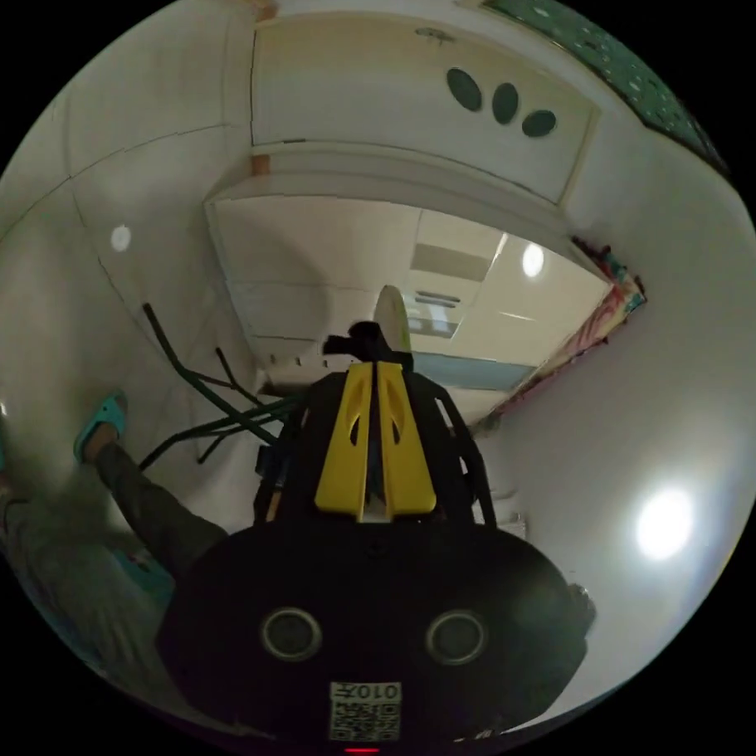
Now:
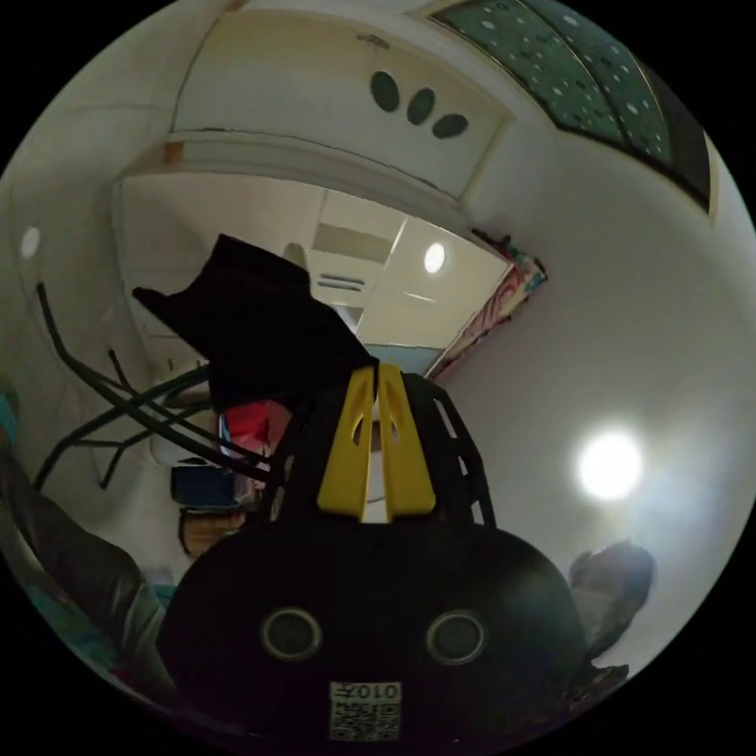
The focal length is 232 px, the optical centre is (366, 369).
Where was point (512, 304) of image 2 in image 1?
[610, 325]
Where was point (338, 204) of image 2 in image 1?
[434, 221]
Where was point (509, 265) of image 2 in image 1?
[609, 285]
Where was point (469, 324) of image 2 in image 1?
[565, 344]
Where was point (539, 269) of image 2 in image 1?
[639, 289]
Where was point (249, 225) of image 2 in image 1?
[344, 242]
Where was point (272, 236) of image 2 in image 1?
[368, 253]
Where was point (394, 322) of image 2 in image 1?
[488, 338]
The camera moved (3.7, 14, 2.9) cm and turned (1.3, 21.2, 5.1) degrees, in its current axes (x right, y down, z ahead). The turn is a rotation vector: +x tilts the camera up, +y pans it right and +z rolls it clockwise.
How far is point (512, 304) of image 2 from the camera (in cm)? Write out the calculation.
Match in image 1: (610, 325)
Lens distortion: too large to triangulate
Depth ≈ 219.0 cm
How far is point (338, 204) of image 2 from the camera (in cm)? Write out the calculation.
Match in image 1: (434, 221)
Lens distortion: too large to triangulate
Depth ≈ 108.5 cm
